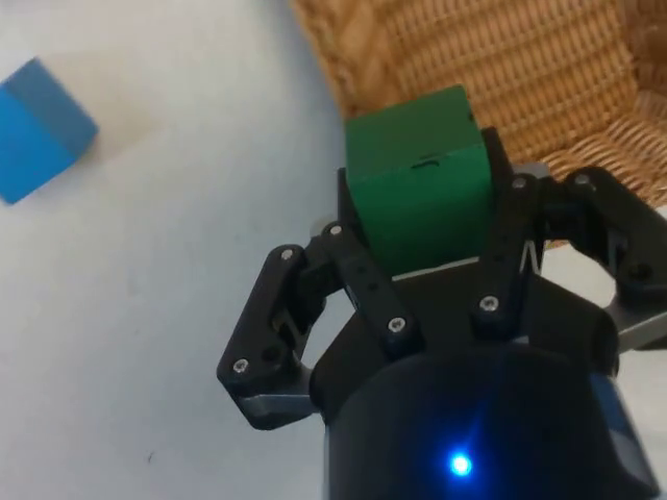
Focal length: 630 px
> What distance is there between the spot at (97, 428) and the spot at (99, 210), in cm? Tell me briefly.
~20.3cm
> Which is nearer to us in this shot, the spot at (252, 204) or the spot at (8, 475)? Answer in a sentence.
I'd say the spot at (252, 204).
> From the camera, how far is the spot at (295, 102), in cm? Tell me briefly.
Somewhere near 37.8cm.
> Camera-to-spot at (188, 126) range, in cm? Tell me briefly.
Roughly 38.2cm from the viewpoint.
